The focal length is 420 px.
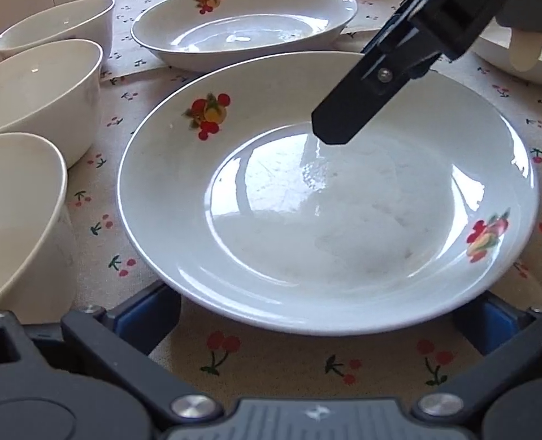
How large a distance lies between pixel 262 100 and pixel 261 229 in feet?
0.302

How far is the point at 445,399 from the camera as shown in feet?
0.201

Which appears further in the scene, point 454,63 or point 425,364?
point 454,63

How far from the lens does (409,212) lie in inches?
7.03

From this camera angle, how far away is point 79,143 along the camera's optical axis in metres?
0.215

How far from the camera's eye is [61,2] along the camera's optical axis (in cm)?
94.3

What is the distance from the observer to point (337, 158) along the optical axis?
0.209 m

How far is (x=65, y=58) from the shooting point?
0.787 ft

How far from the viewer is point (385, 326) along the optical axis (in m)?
0.108

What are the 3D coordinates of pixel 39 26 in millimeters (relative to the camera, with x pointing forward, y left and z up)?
(311, 216, 167)

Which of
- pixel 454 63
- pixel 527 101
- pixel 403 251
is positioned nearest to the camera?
pixel 403 251

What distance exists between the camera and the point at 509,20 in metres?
0.153

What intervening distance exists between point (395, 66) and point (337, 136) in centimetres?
3.9

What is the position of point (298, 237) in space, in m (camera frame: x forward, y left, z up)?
(0.174, -0.011, -0.007)

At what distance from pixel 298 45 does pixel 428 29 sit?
0.163 m

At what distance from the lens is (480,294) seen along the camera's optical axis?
0.367 ft

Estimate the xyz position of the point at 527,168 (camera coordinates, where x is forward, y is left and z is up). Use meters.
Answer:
(0.143, -0.100, 0.019)

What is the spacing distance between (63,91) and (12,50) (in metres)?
0.060

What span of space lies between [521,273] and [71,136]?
0.747ft

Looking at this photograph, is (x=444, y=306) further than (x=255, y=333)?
No

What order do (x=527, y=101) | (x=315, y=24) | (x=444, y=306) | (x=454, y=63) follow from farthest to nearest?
(x=315, y=24) > (x=454, y=63) > (x=527, y=101) > (x=444, y=306)

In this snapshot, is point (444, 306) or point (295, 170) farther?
point (295, 170)

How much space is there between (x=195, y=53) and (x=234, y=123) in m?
0.061
